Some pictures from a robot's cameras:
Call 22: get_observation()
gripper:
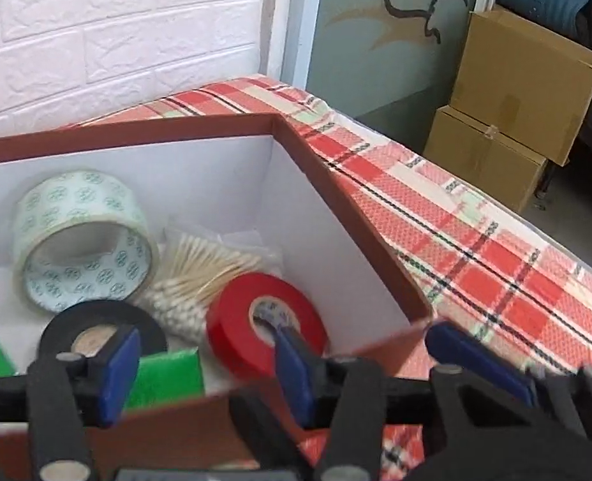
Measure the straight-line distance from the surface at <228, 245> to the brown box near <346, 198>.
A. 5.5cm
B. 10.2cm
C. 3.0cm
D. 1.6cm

B. 10.2cm

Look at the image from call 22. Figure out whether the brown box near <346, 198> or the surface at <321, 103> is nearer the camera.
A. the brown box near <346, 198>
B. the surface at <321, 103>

A. the brown box near <346, 198>

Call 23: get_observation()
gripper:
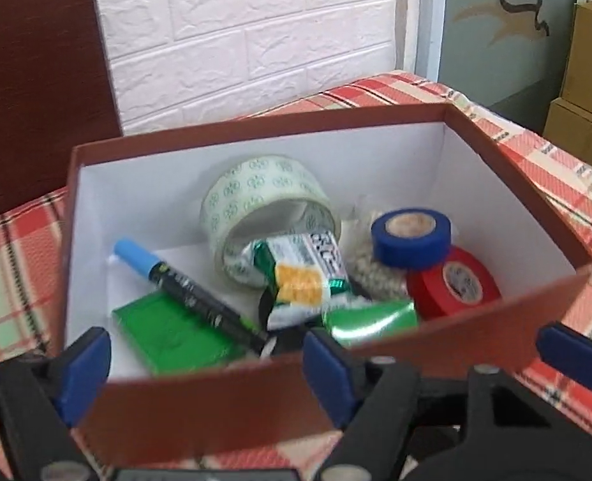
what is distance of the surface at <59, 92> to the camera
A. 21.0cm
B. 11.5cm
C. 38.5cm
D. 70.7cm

C. 38.5cm

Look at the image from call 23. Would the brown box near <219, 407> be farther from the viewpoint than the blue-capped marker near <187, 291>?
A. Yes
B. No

B. No

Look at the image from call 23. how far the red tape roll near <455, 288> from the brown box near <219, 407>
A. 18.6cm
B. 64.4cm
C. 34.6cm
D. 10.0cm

A. 18.6cm

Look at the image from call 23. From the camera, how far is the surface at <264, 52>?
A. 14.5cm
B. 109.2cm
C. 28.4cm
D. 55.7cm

D. 55.7cm

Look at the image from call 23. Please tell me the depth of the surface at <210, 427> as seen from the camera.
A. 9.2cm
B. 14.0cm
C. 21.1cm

C. 21.1cm

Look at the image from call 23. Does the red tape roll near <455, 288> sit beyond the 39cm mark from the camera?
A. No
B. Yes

A. No

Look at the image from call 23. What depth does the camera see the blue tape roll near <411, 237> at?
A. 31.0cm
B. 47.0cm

A. 31.0cm

